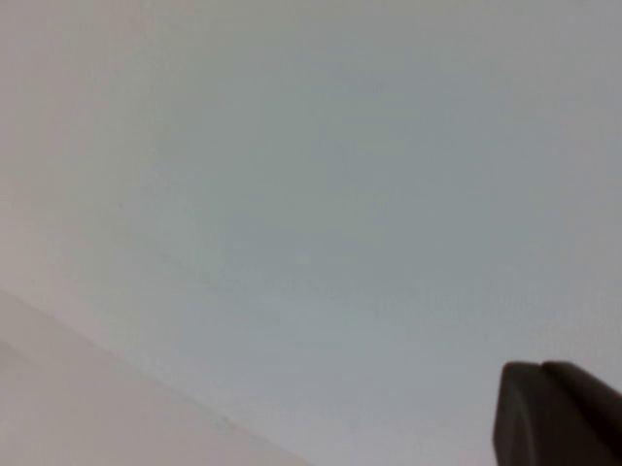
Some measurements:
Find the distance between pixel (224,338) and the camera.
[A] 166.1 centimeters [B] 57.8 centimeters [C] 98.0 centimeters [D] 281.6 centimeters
[B] 57.8 centimeters
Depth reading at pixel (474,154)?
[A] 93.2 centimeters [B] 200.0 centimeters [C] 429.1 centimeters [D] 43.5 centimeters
[D] 43.5 centimeters
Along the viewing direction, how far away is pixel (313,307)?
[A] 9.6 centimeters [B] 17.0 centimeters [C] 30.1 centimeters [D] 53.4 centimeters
[D] 53.4 centimeters
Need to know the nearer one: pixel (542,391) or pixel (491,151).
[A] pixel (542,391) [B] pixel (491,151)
[A] pixel (542,391)
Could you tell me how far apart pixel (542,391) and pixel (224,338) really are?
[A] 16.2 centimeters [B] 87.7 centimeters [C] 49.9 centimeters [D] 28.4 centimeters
[C] 49.9 centimeters
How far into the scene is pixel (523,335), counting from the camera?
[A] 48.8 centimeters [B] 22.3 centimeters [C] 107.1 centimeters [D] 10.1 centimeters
[A] 48.8 centimeters
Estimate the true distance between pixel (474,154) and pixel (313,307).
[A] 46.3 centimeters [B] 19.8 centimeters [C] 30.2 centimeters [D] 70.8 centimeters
[B] 19.8 centimeters
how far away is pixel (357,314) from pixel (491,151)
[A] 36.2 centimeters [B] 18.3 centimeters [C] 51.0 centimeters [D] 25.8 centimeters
[B] 18.3 centimeters
